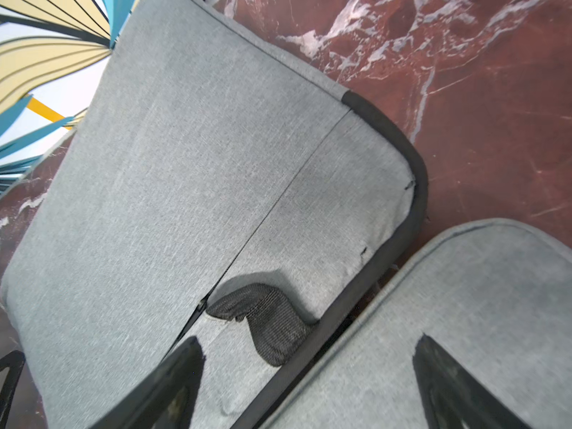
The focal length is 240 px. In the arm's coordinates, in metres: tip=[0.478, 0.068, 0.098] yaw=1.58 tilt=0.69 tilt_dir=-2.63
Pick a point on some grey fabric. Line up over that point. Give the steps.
Grey fabric: at (545, 329)
Going straight down, the gripper lands at: (340, 315)
Error right in the picture ~ 0.091 m
Error up in the picture ~ 0.005 m (measured in the arm's xy plane; from this camera angle, the point appears below the landing spot)
Picture right, in the arm's axes = (cos(yaw), sin(yaw)) = (cos(1.58), sin(1.58)) = (-0.009, 1.000)
Picture up, in the arm's axes = (-sin(yaw), cos(yaw)) = (-1.000, -0.009)
Move = error right * picture right + error up * picture up = 0.091 * (-0.009, 1.000) + 0.005 * (-1.000, -0.009) = (-0.006, 0.091) m
Goal = tip + move = (0.478, 0.068) + (-0.006, 0.091) = (0.472, 0.159) m
Distance to move = sqrt((-0.006)**2 + 0.091**2) = 0.091 m
Already lined up (within 0.02 m)? 0.091 >= 0.02, so no
